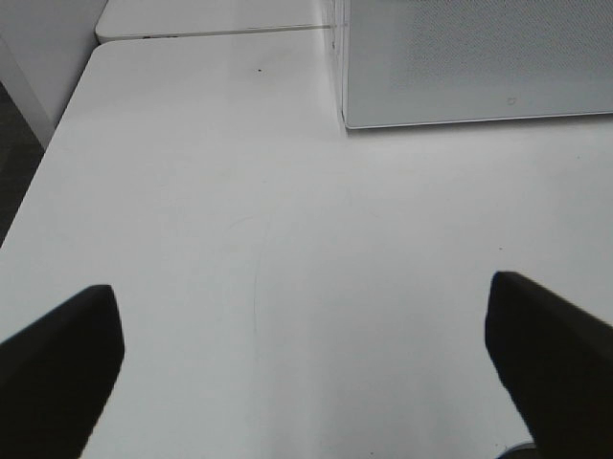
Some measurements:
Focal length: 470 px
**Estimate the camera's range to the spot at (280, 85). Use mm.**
Approx. 618 millimetres.

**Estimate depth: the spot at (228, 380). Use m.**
Approx. 0.364 metres.

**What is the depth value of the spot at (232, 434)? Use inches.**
Approx. 13.3 inches.

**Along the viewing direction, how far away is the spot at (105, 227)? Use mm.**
Approx. 475 millimetres.

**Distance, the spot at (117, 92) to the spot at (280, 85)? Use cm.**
Approx. 21.7 centimetres.

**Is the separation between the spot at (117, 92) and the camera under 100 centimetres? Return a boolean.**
True

